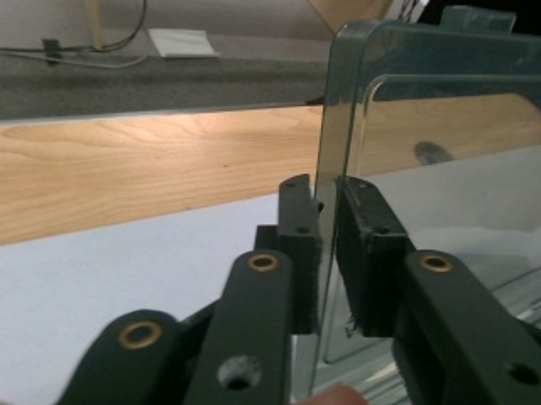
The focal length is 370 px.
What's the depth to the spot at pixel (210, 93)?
140.0 cm.
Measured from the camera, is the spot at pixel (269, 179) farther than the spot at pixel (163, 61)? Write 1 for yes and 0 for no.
0
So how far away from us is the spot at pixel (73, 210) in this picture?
Roughly 22.3 cm.
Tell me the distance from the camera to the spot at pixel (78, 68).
I'd say 129.8 cm.
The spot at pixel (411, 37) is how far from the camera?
I'd estimate 10.6 cm.
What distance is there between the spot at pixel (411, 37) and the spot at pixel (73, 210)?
The distance is about 20.4 cm.
